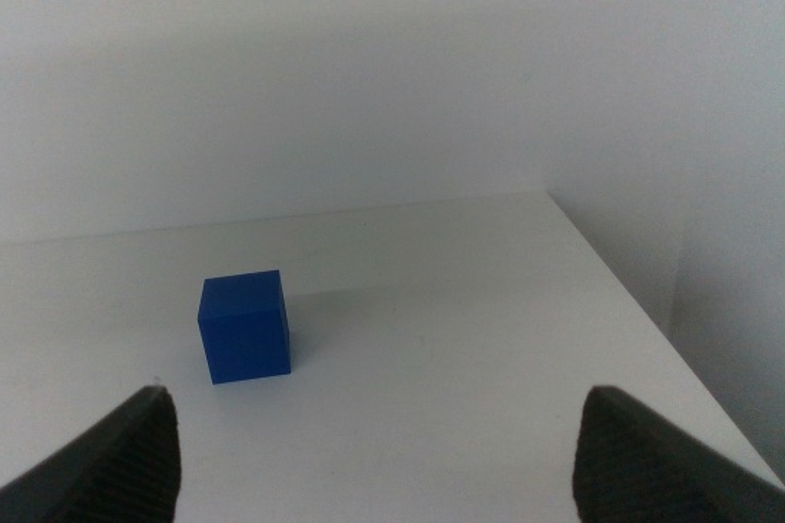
Operator: How long is a straight line from the fingertips to the blue cube?
[1] 283 mm
[2] 584 mm
[3] 138 mm
Robot: 1
